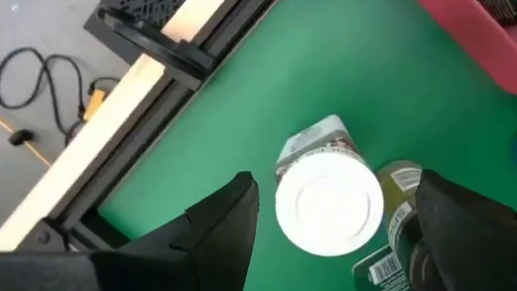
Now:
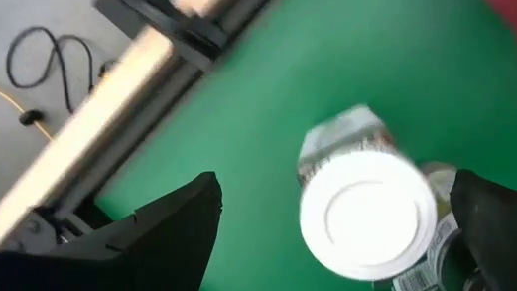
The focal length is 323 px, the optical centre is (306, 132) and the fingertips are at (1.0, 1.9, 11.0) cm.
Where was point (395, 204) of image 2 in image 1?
[351, 193]
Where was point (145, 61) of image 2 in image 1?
[141, 85]
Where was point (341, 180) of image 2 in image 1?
[307, 176]
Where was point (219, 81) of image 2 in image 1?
[207, 99]
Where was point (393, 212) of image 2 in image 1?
[349, 200]
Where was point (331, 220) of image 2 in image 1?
[300, 206]
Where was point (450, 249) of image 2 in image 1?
[403, 230]
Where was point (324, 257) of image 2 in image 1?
[294, 236]
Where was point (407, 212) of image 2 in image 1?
[360, 200]
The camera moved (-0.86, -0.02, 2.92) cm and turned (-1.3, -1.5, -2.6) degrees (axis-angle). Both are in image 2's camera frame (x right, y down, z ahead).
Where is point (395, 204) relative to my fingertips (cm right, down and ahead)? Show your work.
In image 1: (351, 193)
Lens distortion: small
Corrected for the turn = (351, 193) rotated by (1.3, 1.5, 2.6) degrees = (357, 188)
Disparity in x = 357 - 395 = -38 px
Pixels from centre = 357 - 306 = 51 px
Depth = (focal length × move right - pixels from centre × move ahead) / disparity = (323 × (-0.86) - 51 × 2.92) / (-38) = (-277.78 - 148.92) / (-38) = -426.7 / (-38) = 11.2 cm
Right of the camera = (x - centre x) × depth / focal length = (395 - 306) × 11.2 / 323 = 3.1 cm
Down from the camera = (y - centre y) × depth / focal length = (204 - 132) × 11.2 / 323 = 2.5 cm
Offset = (right, down, depth) - fingertips = (3.1, 2.5, 11.2) - (1.0, 1.9, 11.0) = (2.1, 0.6, 0.2) cm
If I closed now, would that point be between the fingertips? maybe
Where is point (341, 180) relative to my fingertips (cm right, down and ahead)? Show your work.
In image 1: (307, 176)
Lens distortion: small
Corrected for the turn = (307, 176) rotated by (1.3, 1.5, 2.6) degrees = (314, 169)
Disparity in x = 314 - 341 = -27 px
Pixels from centre = 314 - 306 = 8 px
Depth = (focal length × move right - pixels from centre × move ahead) / disparity = (323 × (-0.86) - 8 × 2.92) / (-27) = (-277.78 - 23.36) / (-27) = -301.14 / (-27) = 11.2 cm
Right of the camera = (x - centre x) × depth / focal length = (341 - 306) × 11.2 / 323 = 1.2 cm
Down from the camera = (y - centre y) × depth / focal length = (180 - 132) × 11.2 / 323 = 1.7 cm
Offset = (right, down, depth) - fingertips = (1.2, 1.7, 11.2) - (1.0, 1.9, 11.0) = (0.2, -0.2, 0.2) cm
If I closed now, would that point be between the fingertips? yes
